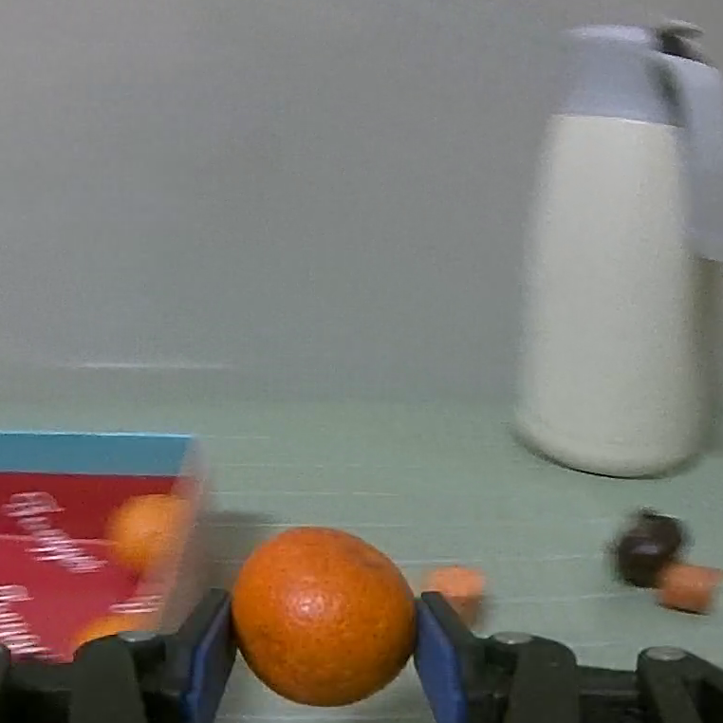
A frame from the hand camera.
**In a camera frame with z pointing forward, is the z-offset from the orange tangerine at pixel <323, 618> to the grey lid positive or negative?**
Positive

**Treated as a south-up map, would the orange tangerine at pixel <323, 618> lie to the north of the grey lid?**
Yes

**Rebuilding this photo as paper cutout layers, should the orange tangerine at pixel <323, 618> be placed behind the grey lid?**
No

**Shifting my gaze from the grey lid to the orange tangerine at pixel <323, 618> in this shot, do my eyes move left or right?**
Left

**To make space for a caption beside the orange tangerine at pixel <323, 618>, away from the grey lid, should the image be padded on the right or left edge?**
Left

